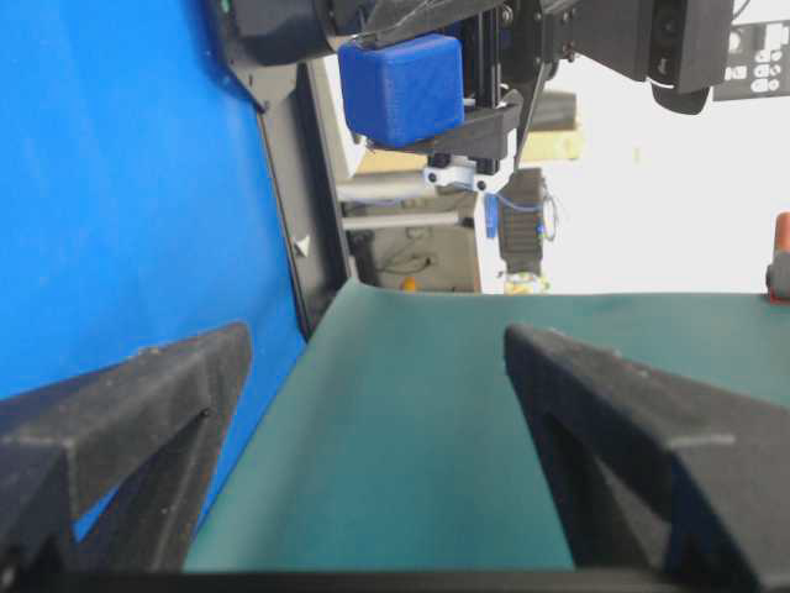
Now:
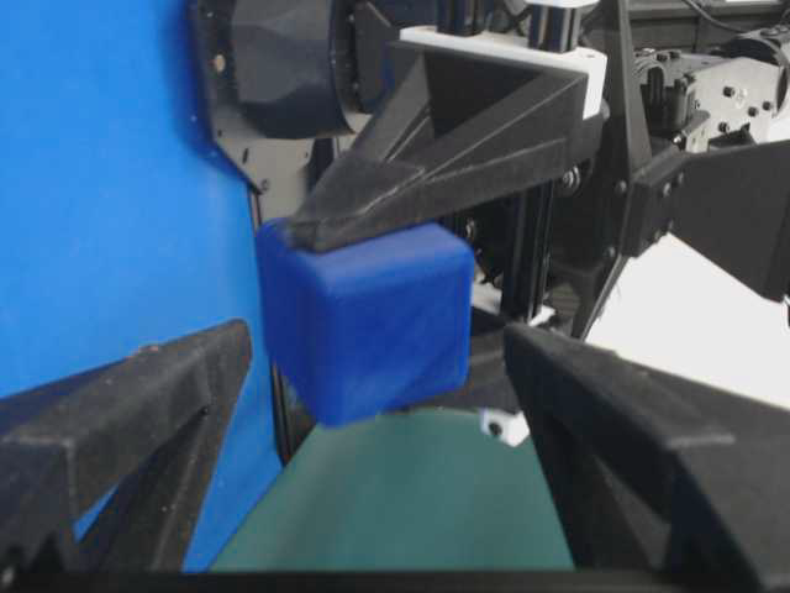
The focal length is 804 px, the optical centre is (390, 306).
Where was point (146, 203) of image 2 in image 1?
[187, 119]
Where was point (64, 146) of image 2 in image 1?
[132, 73]
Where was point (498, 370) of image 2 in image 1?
[478, 134]
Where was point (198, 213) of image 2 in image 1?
[221, 128]
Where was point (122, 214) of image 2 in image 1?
[173, 127]
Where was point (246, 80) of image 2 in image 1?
[245, 18]
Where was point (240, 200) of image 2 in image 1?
[249, 120]
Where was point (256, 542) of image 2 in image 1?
[295, 400]
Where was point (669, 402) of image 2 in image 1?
on the gripper
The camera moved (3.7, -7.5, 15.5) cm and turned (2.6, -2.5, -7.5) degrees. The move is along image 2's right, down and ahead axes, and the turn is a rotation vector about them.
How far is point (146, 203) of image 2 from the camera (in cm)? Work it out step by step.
In image 1: (187, 119)
Lens distortion: small
Without the rotation = (187, 119) rotated by (-2.6, 2.5, 7.5) degrees = (249, 136)
Parallax in x = 249 - 146 = 103 px
Pixels from centre = 249 - 390 = -141 px
Depth = (focal length * move right - pixels from centre * move ahead) / parallax = (804 * 3.7 - (-141) * 15.5) / 103 = (2974.8 - (-2185.5)) / 103 = 5160.3 / 103 = 50.1 cm
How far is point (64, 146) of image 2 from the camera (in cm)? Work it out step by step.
In image 1: (132, 73)
Lens distortion: small
Without the rotation = (132, 73) rotated by (-2.6, 2.5, 7.5) degrees = (202, 86)
Parallax in x = 202 - 64 = 138 px
Pixels from centre = 202 - 390 = -188 px
Depth = (focal length * move right - pixels from centre * move ahead) / parallax = (804 * 3.7 - (-188) * 15.5) / 138 = (2974.8 - (-2914)) / 138 = 5888.8 / 138 = 42.7 cm
